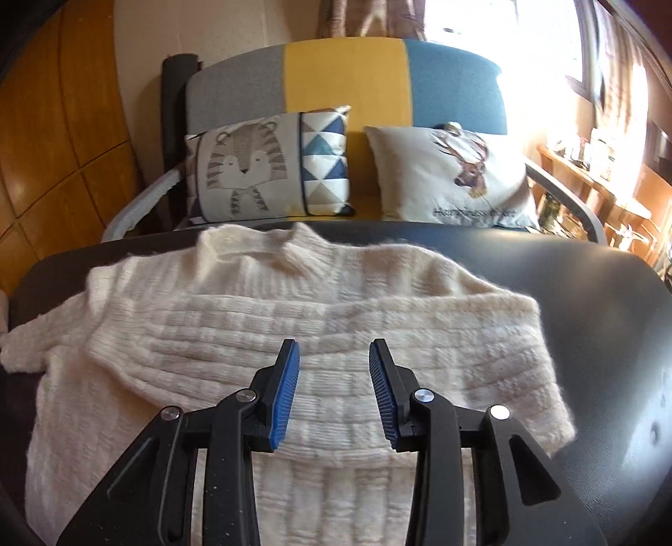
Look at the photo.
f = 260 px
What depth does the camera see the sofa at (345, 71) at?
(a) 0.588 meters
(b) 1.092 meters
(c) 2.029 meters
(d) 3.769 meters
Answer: a
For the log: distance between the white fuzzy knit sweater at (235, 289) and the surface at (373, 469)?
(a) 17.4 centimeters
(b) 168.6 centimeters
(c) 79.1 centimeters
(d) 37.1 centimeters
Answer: a
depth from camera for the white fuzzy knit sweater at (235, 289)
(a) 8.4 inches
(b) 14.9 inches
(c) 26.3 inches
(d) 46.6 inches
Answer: a
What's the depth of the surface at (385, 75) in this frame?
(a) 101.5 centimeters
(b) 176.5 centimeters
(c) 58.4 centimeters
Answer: c
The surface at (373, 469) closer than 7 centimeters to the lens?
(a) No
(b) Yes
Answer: a
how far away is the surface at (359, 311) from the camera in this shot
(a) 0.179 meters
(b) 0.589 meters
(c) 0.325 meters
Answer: a
